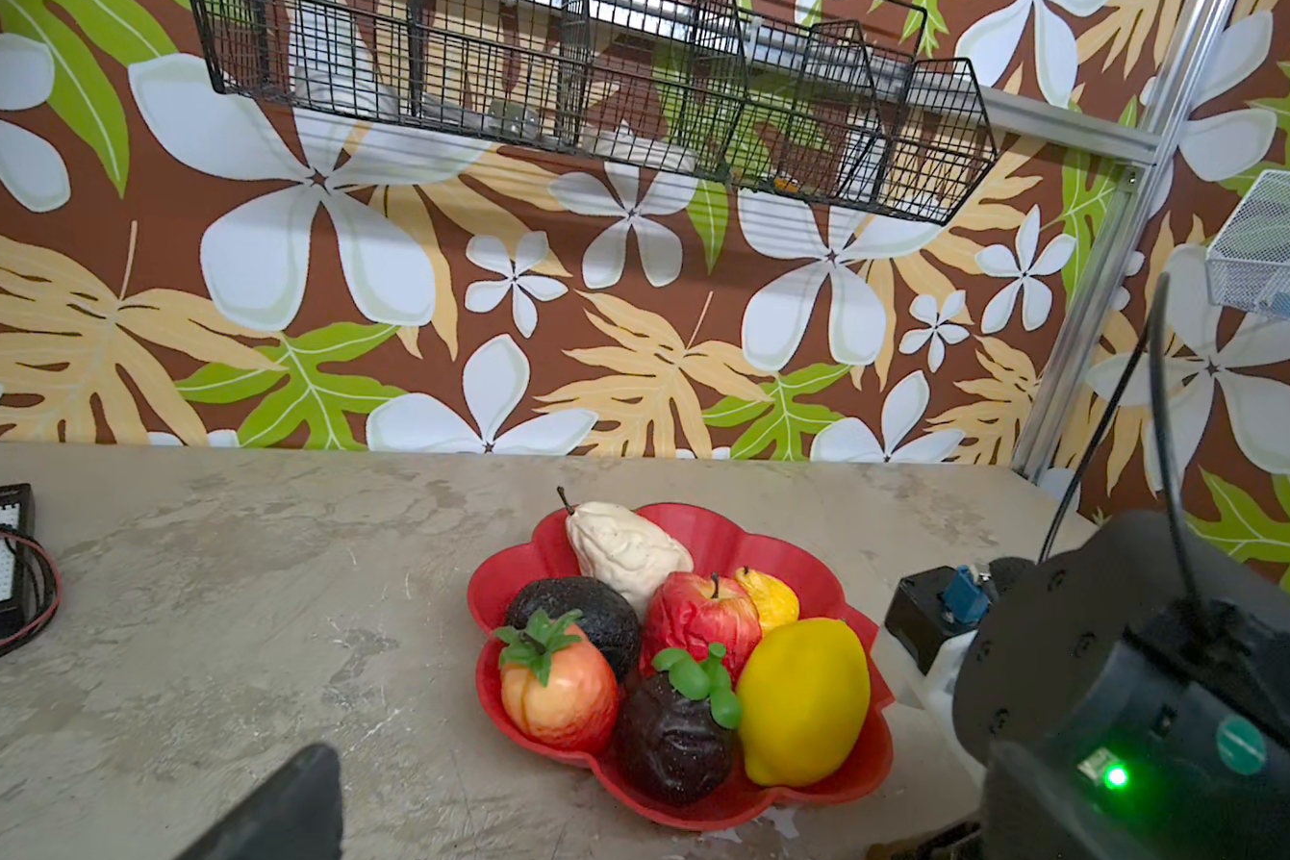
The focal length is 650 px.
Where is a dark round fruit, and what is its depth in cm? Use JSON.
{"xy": [611, 623], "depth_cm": 36.8}
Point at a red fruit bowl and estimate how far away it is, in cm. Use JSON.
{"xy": [720, 547], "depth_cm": 48.7}
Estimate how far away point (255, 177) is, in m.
0.53
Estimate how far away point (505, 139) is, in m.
0.45
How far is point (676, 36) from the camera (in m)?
0.56
